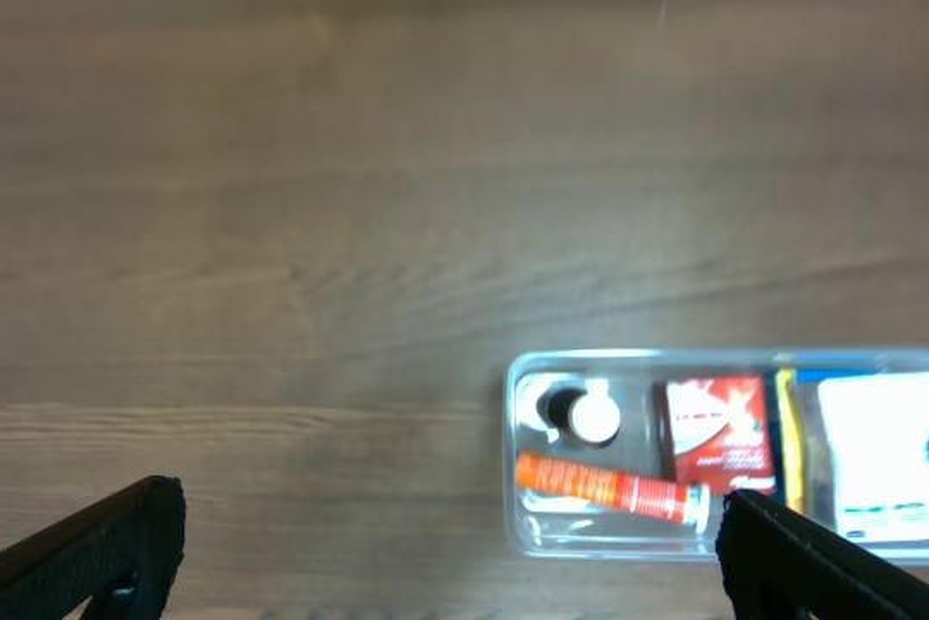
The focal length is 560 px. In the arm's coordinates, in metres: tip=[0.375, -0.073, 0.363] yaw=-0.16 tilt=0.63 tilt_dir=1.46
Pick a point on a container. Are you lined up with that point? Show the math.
Container: pixel (559, 526)
Spot straight below the gripper: (461, 431)
Offset right in the picture ≈ 0.080 m
Offset up in the picture ≈ -0.073 m
Picture right, in the arm's axes = (cos(yaw), sin(yaw)) = (cos(-0.16), sin(-0.16)) = (0.987, -0.159)
Picture up, in the arm's axes = (-sin(yaw), cos(yaw)) = (0.159, 0.987)
Move = offset right * picture right + offset up * picture up = 0.080 * (0.987, -0.159) + (-0.073) * (0.159, 0.987) = (0.067, -0.085) m
Goal = tip + move = (0.375, -0.073) + (0.067, -0.085) = (0.442, -0.158) m
Distance to move = sqrt(0.067^2 + (-0.085)^2) = 0.108 m
Lined up (within 0.02 m)? 0.108 >= 0.02, so no
